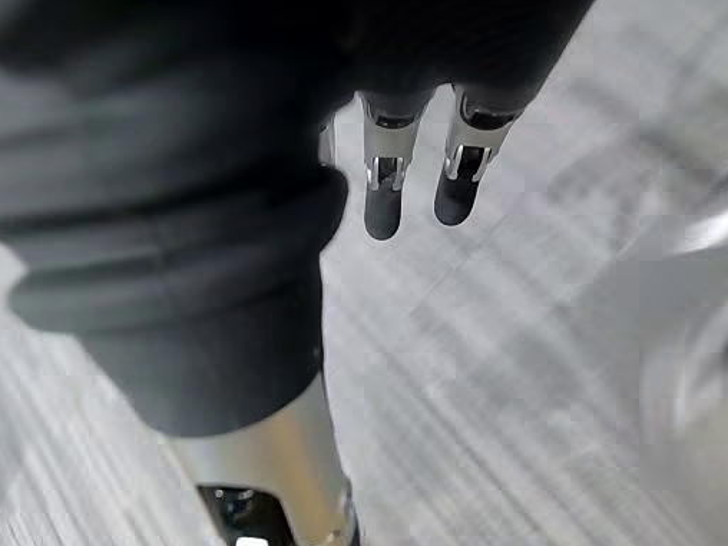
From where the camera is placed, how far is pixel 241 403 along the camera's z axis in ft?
0.235

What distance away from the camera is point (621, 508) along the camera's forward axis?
0.481m

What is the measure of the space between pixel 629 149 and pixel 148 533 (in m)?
1.128

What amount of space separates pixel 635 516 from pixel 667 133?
41.9cm

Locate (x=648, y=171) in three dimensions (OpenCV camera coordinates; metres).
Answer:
(0.306, -0.109, 0.484)

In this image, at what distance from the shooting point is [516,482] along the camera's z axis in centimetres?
53.4

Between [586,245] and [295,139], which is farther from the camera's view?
[586,245]

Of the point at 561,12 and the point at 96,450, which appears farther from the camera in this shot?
the point at 96,450

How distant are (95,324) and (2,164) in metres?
0.023

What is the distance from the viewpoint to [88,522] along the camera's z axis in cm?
104.6

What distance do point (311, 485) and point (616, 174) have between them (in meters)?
0.526

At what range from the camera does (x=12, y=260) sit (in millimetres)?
1189

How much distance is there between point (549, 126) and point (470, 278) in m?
0.200

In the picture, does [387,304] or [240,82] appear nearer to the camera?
[240,82]

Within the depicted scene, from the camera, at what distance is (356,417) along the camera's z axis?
647 mm

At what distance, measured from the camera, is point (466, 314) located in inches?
22.45

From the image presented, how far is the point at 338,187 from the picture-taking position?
6.8 centimetres

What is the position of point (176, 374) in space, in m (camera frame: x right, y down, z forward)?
(-0.029, 0.016, 0.066)

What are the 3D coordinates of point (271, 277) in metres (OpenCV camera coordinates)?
(-0.013, 0.001, 0.060)

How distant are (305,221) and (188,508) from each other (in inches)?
38.65

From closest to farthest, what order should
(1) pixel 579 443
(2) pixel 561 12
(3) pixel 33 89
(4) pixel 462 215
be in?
(3) pixel 33 89
(2) pixel 561 12
(4) pixel 462 215
(1) pixel 579 443

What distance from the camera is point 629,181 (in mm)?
491

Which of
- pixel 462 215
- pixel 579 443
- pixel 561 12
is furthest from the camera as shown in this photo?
pixel 579 443
